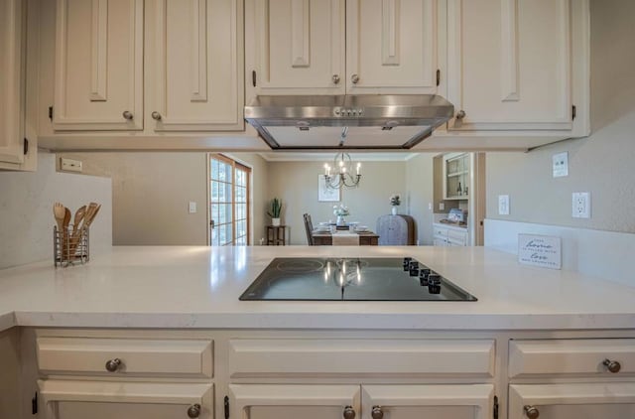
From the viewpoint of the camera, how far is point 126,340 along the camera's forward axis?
0.80 m

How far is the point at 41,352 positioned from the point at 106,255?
34.3 inches

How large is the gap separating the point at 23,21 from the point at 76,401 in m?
1.35

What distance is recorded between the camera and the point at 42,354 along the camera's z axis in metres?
0.80

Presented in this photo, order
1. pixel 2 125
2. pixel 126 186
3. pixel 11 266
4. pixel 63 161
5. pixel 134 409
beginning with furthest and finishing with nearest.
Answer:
pixel 126 186
pixel 63 161
pixel 11 266
pixel 2 125
pixel 134 409

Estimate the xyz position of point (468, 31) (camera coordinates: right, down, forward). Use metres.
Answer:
(0.59, -0.70, 1.16)

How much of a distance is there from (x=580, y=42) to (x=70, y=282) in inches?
82.7

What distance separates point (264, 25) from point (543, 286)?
4.56 ft

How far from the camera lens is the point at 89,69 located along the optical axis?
1.16 m

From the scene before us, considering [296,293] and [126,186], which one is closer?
[296,293]

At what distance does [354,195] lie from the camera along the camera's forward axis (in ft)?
23.6

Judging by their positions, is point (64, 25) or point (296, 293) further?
point (64, 25)

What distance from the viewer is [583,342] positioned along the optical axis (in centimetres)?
79

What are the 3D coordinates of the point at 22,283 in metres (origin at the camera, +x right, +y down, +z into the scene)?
(-1.04, 0.26, 1.04)

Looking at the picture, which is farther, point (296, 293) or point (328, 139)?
point (328, 139)

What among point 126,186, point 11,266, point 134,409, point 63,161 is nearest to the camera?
point 134,409

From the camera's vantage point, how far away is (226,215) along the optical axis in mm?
4379

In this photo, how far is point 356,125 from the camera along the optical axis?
1127 millimetres

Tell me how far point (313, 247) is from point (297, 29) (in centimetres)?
116

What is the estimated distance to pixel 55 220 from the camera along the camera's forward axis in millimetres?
1454

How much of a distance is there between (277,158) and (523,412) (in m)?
6.66

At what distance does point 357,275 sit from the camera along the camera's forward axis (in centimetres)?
117

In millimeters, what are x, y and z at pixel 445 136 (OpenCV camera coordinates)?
(529, -300, 1218)
